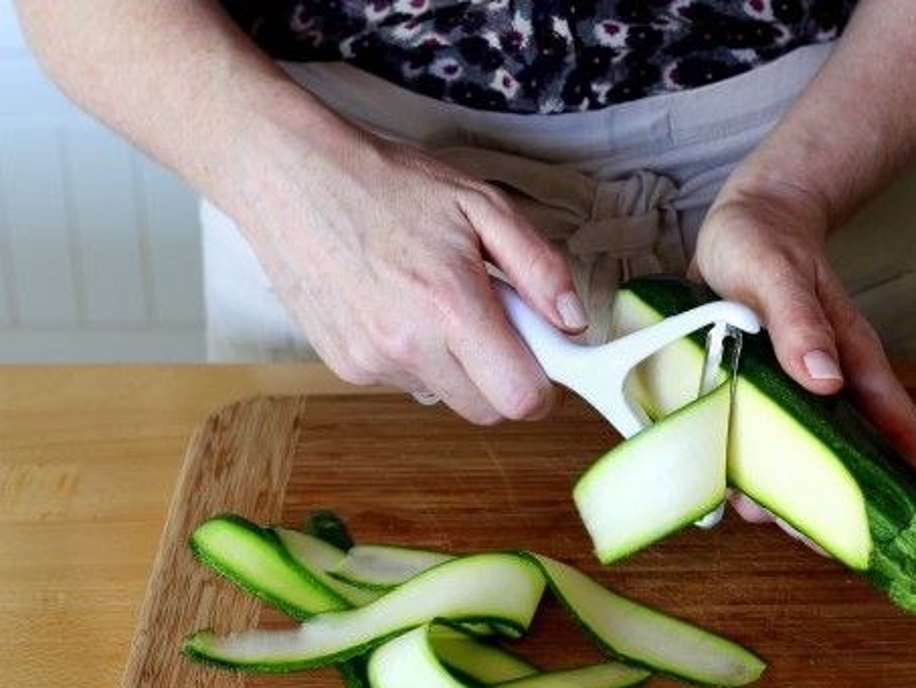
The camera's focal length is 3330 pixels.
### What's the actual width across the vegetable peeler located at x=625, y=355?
0.07 metres

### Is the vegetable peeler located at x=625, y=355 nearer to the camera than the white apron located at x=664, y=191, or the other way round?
the vegetable peeler

